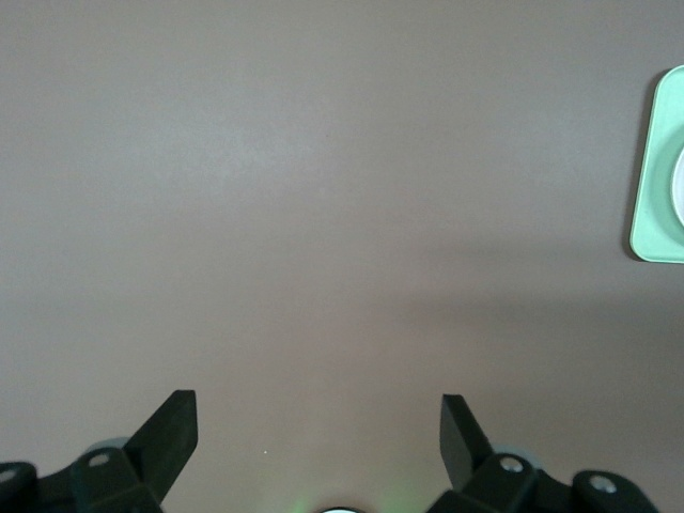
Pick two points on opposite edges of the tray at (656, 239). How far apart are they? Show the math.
Real size ≈ 23.8 cm
Opposite edges: (657, 88), (657, 261)
Apparent size = 261 - 88 = 173 px
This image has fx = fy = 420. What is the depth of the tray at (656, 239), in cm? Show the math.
Depth = focal length · real size / apparent size = 420 · 23.8 / 173 = 57.8 cm
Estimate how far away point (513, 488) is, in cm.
9.5
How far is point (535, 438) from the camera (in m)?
0.64
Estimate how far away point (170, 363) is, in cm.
64.9
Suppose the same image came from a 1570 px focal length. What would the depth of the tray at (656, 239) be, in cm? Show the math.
Depth = focal length · real size / apparent size = 1570 · 23.8 / 173 = 216.0 cm
